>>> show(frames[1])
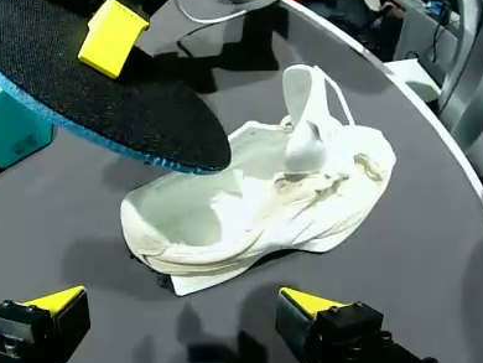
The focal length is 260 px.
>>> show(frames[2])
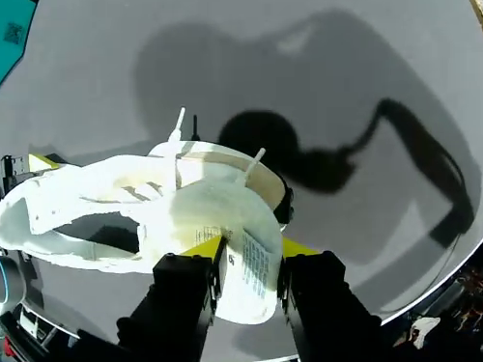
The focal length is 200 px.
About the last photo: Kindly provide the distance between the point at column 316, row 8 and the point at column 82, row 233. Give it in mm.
378 millimetres
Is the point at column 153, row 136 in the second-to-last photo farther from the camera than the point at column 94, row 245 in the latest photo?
no
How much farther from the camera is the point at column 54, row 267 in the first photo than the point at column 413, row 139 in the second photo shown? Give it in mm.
79 millimetres
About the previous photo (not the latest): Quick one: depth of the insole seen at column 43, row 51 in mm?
70 millimetres
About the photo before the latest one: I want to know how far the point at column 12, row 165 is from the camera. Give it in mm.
343 millimetres
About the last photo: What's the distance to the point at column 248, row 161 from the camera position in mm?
160 millimetres
